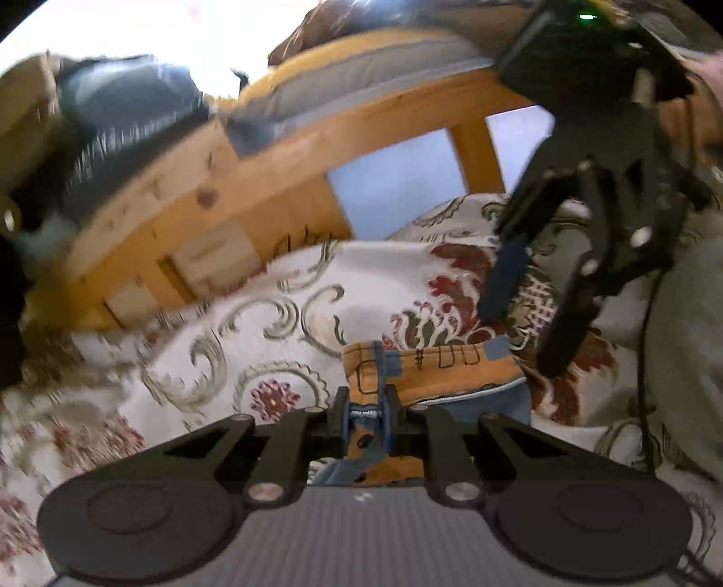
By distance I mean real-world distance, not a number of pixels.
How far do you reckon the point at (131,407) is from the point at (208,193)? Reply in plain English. 26.7 centimetres
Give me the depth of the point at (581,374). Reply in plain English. 15.3 centimetres or so.
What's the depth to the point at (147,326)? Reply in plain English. Its depth is about 45.7 centimetres.
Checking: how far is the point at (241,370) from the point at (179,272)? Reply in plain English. 29.4 centimetres
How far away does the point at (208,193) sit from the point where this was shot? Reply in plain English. Looks like 35.9 centimetres.
